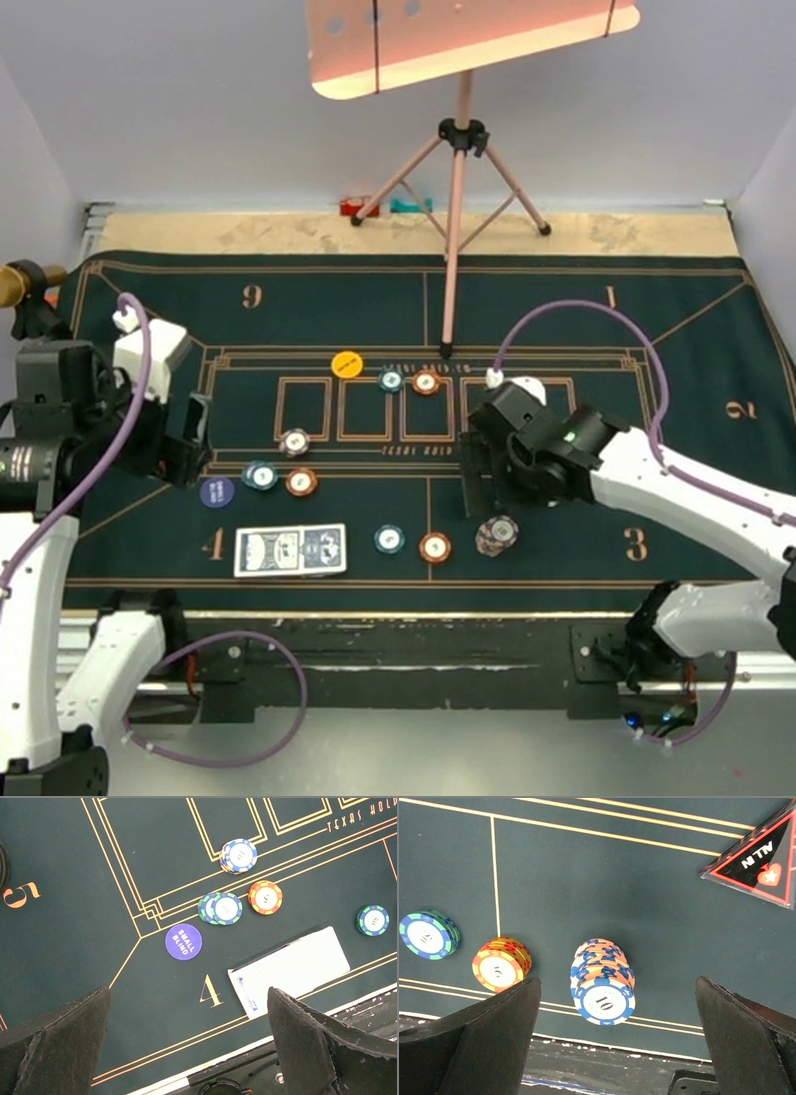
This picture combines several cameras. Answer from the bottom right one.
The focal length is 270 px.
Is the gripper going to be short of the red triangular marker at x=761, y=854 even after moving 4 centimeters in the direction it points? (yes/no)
yes
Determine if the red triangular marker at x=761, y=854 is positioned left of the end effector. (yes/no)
no
